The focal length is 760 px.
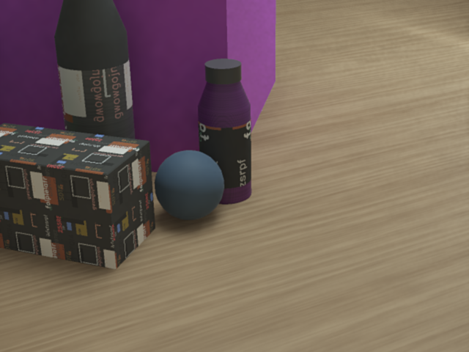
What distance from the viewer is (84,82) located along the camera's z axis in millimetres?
623

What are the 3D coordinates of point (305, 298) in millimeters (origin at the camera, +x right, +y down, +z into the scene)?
(49, 83, 517)

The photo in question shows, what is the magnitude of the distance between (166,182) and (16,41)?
0.212 meters

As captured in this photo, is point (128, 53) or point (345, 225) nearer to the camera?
point (345, 225)

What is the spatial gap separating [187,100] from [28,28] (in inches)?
6.12

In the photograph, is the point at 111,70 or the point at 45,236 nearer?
the point at 45,236

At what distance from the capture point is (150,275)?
548 millimetres

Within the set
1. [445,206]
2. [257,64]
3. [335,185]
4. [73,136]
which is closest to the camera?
[73,136]

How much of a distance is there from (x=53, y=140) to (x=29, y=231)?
7.2cm

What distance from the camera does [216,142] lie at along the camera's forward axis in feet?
2.060

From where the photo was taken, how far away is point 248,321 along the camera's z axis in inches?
19.44

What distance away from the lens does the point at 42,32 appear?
26.73 inches

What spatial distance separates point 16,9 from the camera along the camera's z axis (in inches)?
26.56

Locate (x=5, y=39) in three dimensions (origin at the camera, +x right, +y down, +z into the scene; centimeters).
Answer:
(-20.7, -12.3, 68.9)

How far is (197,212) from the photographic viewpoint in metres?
0.603

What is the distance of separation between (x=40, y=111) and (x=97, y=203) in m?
0.210

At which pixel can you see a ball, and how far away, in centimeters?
(189, 185), 59.1 centimeters

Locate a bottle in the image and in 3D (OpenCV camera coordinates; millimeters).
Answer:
(226, 127), at (-6, -39, 622)

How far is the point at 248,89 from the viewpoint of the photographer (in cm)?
76.9
